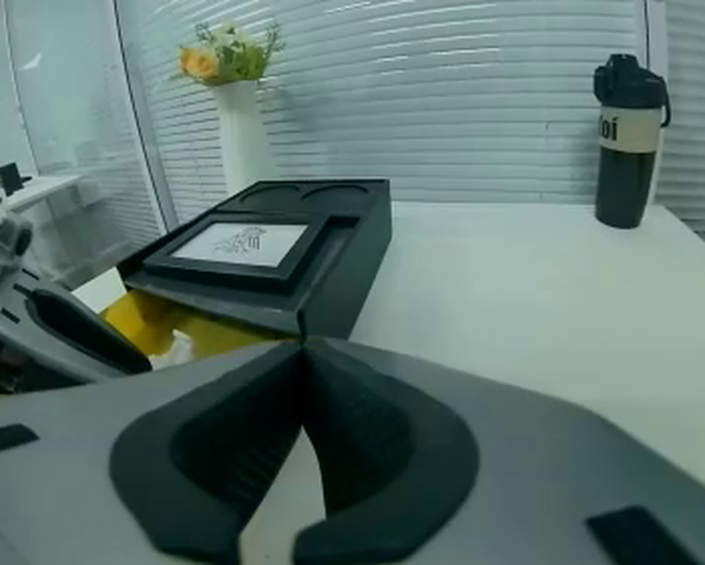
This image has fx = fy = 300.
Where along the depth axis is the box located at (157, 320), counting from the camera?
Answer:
around 11.1 inches
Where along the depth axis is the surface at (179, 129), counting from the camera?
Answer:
around 23.3 inches
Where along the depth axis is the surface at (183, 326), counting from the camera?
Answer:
around 10.8 inches
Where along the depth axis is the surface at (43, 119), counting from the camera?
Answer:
around 30.2 inches
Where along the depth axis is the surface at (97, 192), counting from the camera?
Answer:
around 34.0 inches
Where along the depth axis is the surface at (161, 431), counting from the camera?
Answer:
around 2.1 inches
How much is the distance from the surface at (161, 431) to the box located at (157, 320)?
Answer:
around 11.0 inches
